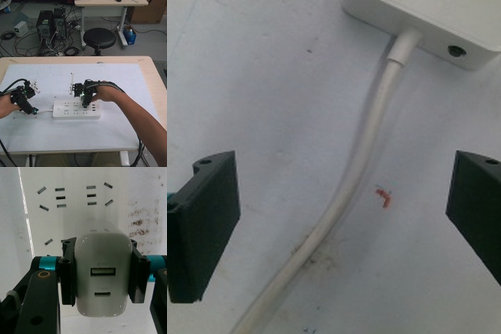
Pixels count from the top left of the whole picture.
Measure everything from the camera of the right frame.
Give the 3D distance separating the surface at column 168, row 233 and the surface at column 465, row 292. (Unit: inches) Digits only.
Answer:
6
In this picture, how far from the camera is the surface at column 359, row 33 (inches)? Digits only.
Answer:
7
Identify whichever of the surface at column 174, row 277 and the surface at column 266, row 99 lies farther from the camera.
Answer:
surface at column 266, row 99
Which one is closer up, the surface at column 168, row 233 or the surface at column 462, row 263?
Answer:
surface at column 168, row 233
I need to know: is the surface at column 233, row 272 over 10 inches from the camera?
Answer:
no
What's the straight distance from the surface at column 359, row 33 over to the surface at column 233, row 272 (inches)? Digits only.
Answer:
6
What is the distance between the camera and the surface at column 465, row 292 (inches)? Digits only.
Answer:
7
How far does the surface at column 174, row 277 sit from the surface at column 266, row 99 (inches)? Digits only.
Answer:
5
